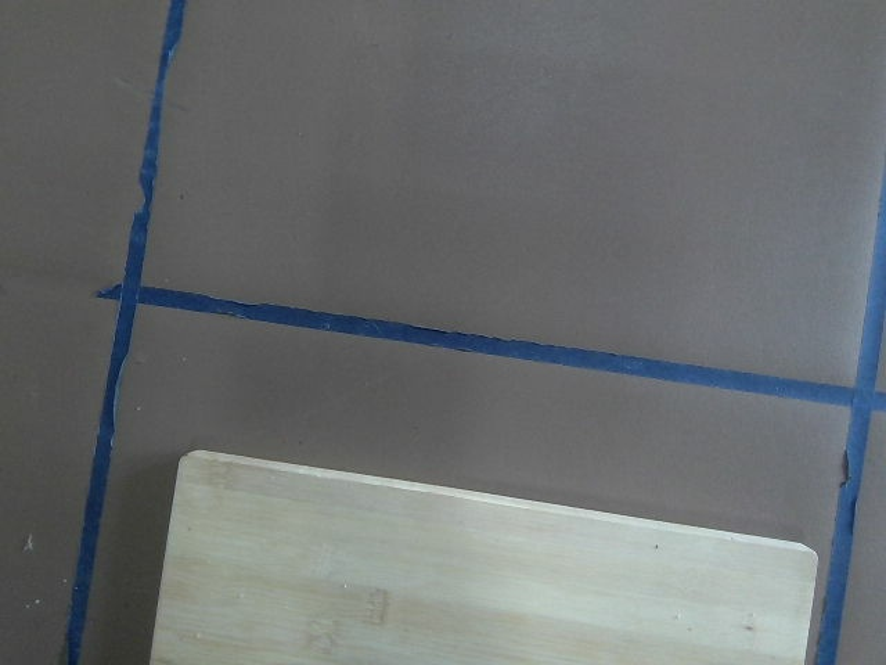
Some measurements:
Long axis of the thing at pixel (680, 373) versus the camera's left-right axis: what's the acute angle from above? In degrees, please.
8 degrees.
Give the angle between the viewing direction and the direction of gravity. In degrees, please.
4 degrees.
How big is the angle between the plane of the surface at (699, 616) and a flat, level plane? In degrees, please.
0 degrees.
